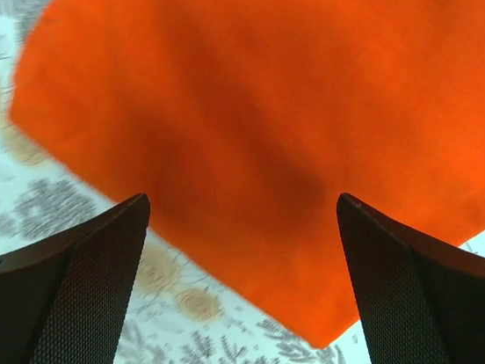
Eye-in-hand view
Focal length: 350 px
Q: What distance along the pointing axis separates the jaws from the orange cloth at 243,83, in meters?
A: 0.046
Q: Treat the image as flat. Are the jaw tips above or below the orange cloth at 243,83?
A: Below
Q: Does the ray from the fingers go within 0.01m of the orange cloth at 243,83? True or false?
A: False
